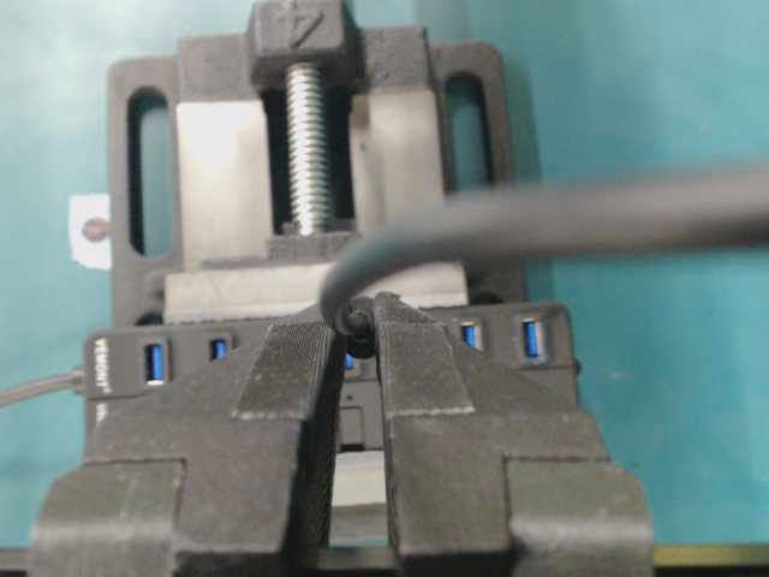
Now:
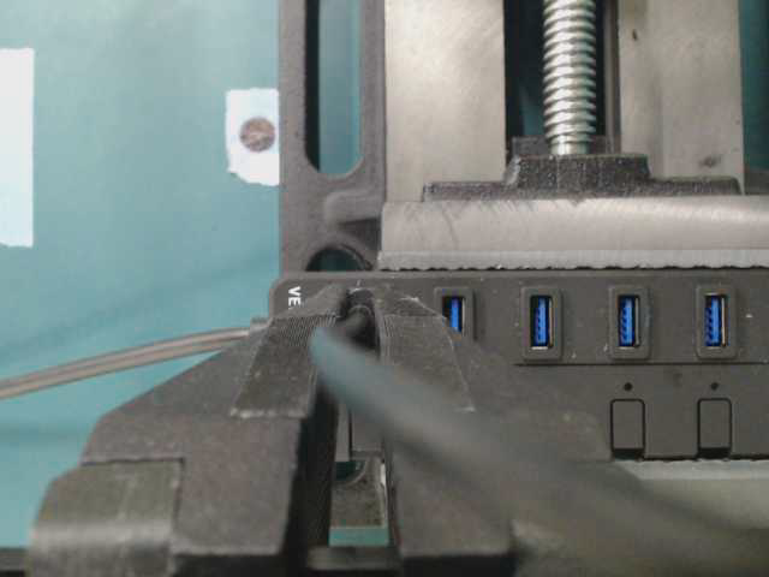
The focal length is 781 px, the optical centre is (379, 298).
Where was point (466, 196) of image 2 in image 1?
[230, 267]
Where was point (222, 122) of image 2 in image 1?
[67, 221]
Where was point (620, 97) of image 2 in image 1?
[355, 192]
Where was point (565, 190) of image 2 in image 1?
[303, 260]
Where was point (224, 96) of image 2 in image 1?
[68, 201]
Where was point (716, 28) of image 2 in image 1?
[421, 139]
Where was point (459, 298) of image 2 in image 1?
[223, 341]
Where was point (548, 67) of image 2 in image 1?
[292, 172]
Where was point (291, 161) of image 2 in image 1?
[119, 249]
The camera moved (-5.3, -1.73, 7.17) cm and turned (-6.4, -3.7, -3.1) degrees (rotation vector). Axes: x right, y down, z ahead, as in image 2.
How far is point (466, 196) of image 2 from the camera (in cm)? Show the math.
Match in image 1: (230, 267)
Lens distortion: small
With the camera's turn undone = (230, 267) rotated by (6.4, 3.7, 3.1) degrees = (285, 173)
Shift in x = 285 - 466 = -181 px
Pixels from centre = 285 - 379 = -94 px
Depth = (focal length × move right - pixels from centre × move ahead) / shift = (781 × (-5.3) - (-94) × 7.17) / (-181) = (-4139.3 - (-673.98)) / (-181) = -3465.32 / (-181) = 19.1 cm
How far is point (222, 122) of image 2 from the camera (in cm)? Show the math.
Match in image 1: (67, 221)
Lens distortion: small
With the camera's turn undone = (67, 221) rotated by (6.4, 3.7, 3.1) degrees = (126, 119)
Shift in x = 126 - 222 = -96 px
Pixels from centre = 126 - 379 = -253 px
Depth = (focal length × move right - pixels from centre × move ahead) / shift = (781 × (-5.3) - (-253) × 7.17) / (-96) = (-4139.3 - (-1814.01)) / (-96) = -2325.29 / (-96) = 24.2 cm
